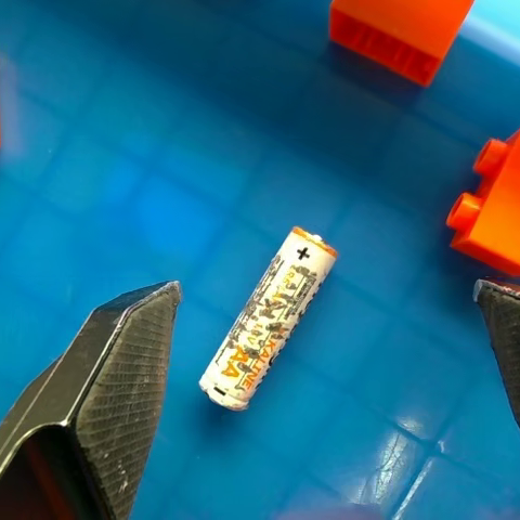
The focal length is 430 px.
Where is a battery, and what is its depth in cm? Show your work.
Position in the image: (297, 271)
Opposite edges: (217, 403), (318, 237)
Span in pixels = √((318 - 217)² + (403 - 237)²) = 194 px
True span ≈ 5.3 cm
Distance = focal length × true span / span in pixels = 430 × 5.3 / 194 = 11.7 cm
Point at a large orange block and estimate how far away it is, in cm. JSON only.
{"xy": [509, 226], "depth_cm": 11.0}
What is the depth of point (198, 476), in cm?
12.8
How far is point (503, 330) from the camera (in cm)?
8.8
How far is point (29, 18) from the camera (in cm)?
14.1
